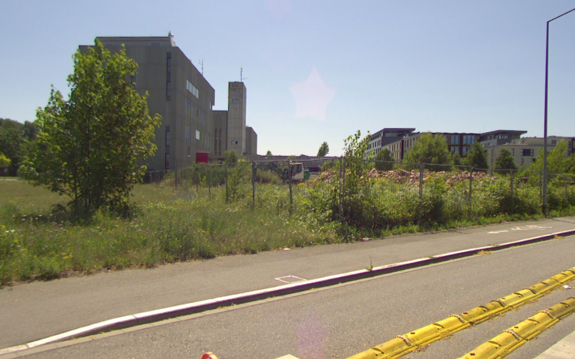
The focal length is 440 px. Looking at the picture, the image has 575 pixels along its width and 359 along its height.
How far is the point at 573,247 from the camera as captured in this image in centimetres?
1080

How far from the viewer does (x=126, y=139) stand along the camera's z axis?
13654 millimetres

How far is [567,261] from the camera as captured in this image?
28.4ft

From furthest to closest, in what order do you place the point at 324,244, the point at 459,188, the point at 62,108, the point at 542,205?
1. the point at 542,205
2. the point at 459,188
3. the point at 62,108
4. the point at 324,244

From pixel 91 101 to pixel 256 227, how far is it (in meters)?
7.59

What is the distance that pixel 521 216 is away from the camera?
17557 mm

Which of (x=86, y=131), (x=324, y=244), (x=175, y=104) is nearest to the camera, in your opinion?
(x=324, y=244)

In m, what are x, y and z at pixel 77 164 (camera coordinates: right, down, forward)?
(-6.17, -0.43, 12.74)

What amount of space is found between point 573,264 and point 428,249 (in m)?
2.62

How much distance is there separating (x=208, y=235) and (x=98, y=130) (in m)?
5.61

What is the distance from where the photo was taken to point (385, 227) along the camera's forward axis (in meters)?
12.2

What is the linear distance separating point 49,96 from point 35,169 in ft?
7.36

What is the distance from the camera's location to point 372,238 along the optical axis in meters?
10.7

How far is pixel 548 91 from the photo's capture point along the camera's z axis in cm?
1922

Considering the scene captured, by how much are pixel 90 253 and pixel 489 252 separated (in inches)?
323

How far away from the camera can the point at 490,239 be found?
11.3 m

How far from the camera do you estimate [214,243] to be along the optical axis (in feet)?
26.6

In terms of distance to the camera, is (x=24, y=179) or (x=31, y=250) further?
(x=24, y=179)

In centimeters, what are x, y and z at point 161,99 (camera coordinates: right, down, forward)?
(-2225, -1362, 7700)

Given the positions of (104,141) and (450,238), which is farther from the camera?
(104,141)

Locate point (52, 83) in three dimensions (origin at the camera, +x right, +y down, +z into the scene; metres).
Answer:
(-7.38, -2.91, 13.60)

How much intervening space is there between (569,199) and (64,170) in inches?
909

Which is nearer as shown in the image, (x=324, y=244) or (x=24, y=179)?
(x=324, y=244)
